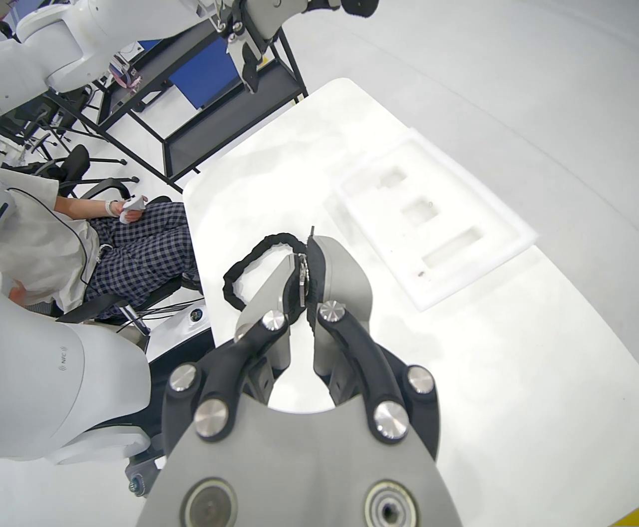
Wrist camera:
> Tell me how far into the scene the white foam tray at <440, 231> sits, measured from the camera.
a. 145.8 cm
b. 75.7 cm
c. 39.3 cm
c. 39.3 cm
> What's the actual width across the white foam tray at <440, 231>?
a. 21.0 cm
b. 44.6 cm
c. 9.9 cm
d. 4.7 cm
a. 21.0 cm
